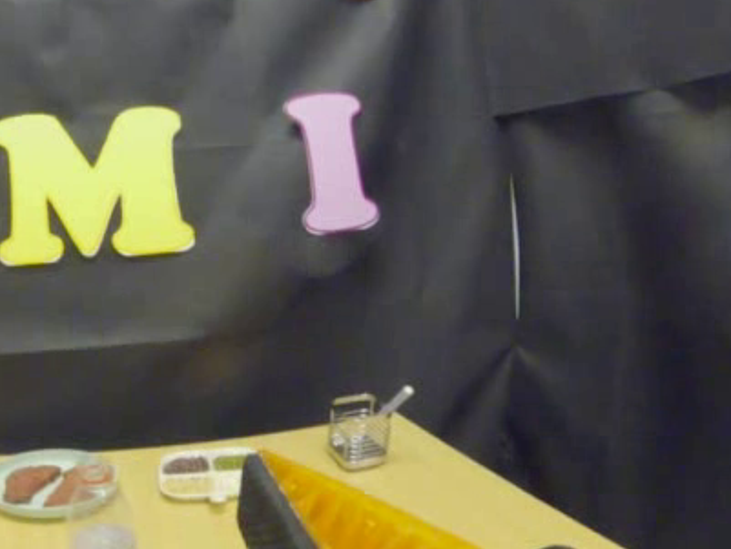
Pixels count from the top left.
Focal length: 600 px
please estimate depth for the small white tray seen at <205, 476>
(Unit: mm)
Roughly 787mm.
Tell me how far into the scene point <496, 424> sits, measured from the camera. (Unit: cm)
That's 140.0cm.
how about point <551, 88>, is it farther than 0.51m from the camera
Yes.
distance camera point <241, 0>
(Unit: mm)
Its depth is about 1109mm.
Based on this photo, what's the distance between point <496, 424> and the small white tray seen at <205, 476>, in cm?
The distance is about 82.7cm.
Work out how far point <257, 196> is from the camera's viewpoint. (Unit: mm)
Its depth is about 1103mm.
